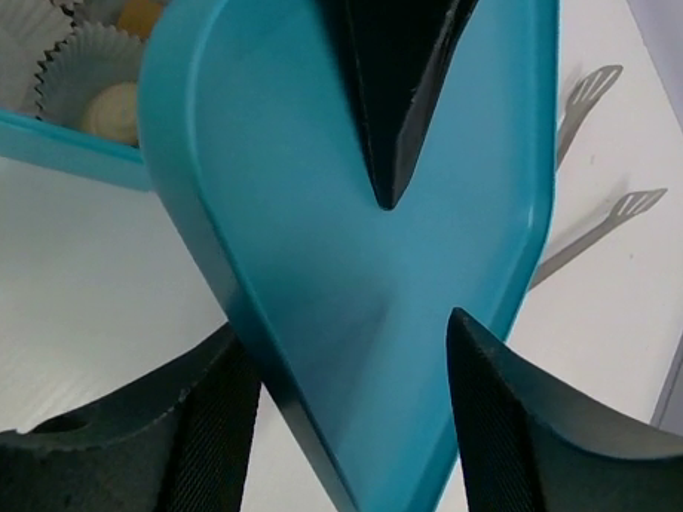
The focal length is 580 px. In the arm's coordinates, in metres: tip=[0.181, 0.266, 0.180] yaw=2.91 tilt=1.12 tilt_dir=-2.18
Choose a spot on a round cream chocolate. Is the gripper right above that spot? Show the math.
Round cream chocolate: at (110, 117)
Where the gripper would land: (353, 321)
Gap right in the picture ≈ -0.027 m
Gap up in the picture ≈ 0.090 m
Picture right, in the arm's axes = (cos(yaw), sin(yaw)) = (cos(2.91), sin(2.91)) = (-0.973, 0.230)
Picture up, in the arm's axes = (-sin(yaw), cos(yaw)) = (-0.230, -0.973)
Move = gap right × picture right + gap up × picture up = -0.027 × (-0.973, 0.230) + 0.090 × (-0.230, -0.973) = (0.006, -0.094) m
New position = tip + move = (0.181, 0.266) + (0.006, -0.094) = (0.187, 0.172) m
Length of the move = √(0.006² + (-0.094)²) = 0.094 m
Lined up (within 0.02 m)? 0.094 ≥ 0.02, so no
